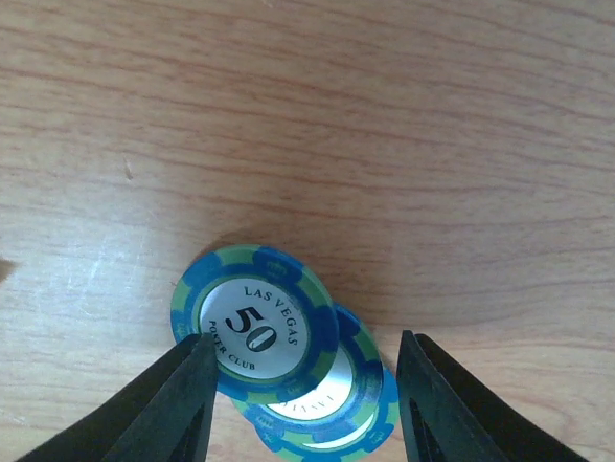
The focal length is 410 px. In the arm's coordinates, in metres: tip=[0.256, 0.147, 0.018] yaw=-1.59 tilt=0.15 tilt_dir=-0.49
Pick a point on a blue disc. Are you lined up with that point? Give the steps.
Blue disc: pixel (264, 305)
Spot straight below the gripper: (307, 355)
Offset right in the picture ~ -0.010 m
Offset up in the picture ~ 0.014 m
Picture right, in the arm's axes = (cos(yaw), sin(yaw)) = (cos(-1.59), sin(-1.59)) = (-0.019, -1.000)
Picture up, in the arm's axes = (-sin(yaw), cos(yaw)) = (1.000, -0.019)
Move = offset right * picture right + offset up * picture up = -0.010 * (-0.019, -1.000) + 0.014 * (1.000, -0.019) = (0.014, 0.010) m
New position = tip + move = (0.256, 0.147) + (0.014, 0.010) = (0.270, 0.157) m
Length of the move = sqrt(0.014**2 + 0.010**2) = 0.017 m
Lined up (within 0.02 m)? 0.017 < 0.02, so yes
